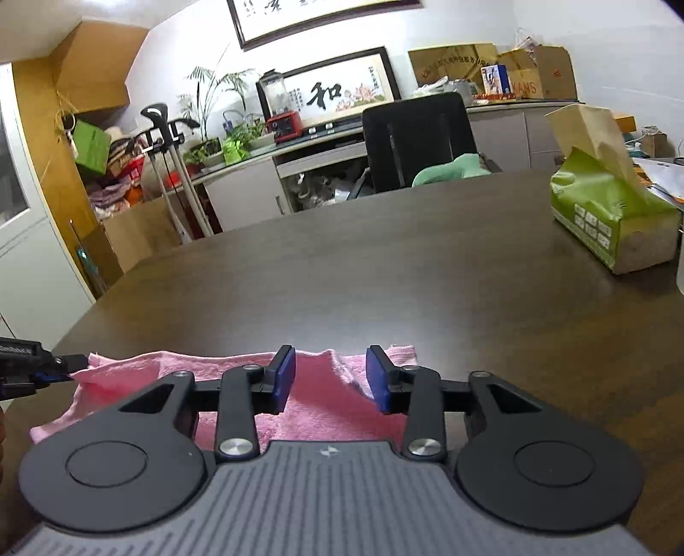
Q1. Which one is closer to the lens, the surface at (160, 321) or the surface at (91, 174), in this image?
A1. surface at (160, 321)

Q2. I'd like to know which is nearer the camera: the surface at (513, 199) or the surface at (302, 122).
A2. surface at (513, 199)

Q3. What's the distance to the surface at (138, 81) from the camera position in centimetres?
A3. 176

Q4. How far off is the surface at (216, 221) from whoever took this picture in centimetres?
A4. 173

